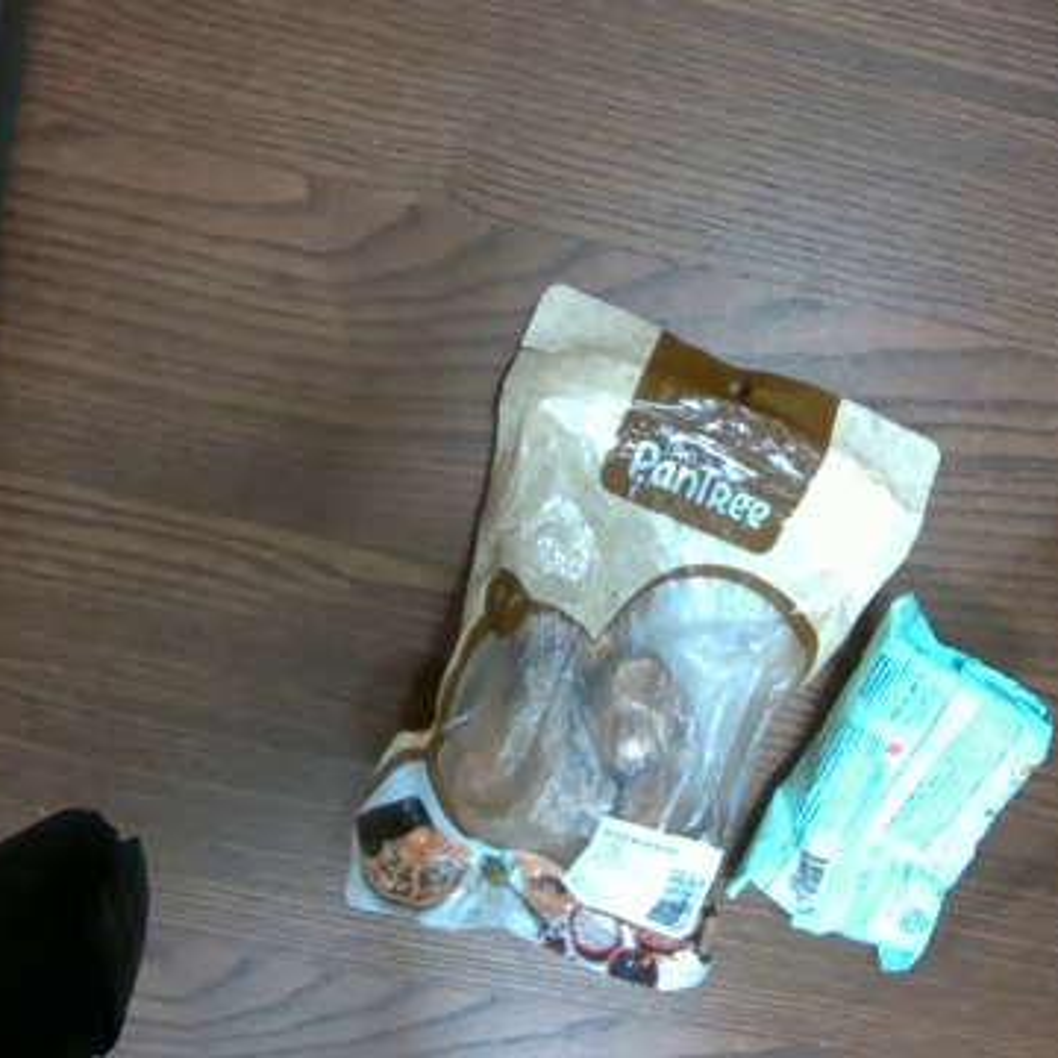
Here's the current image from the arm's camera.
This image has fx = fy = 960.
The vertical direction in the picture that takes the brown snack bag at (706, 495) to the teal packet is down.
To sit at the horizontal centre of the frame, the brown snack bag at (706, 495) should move left.
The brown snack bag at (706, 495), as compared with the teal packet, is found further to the left in the image.
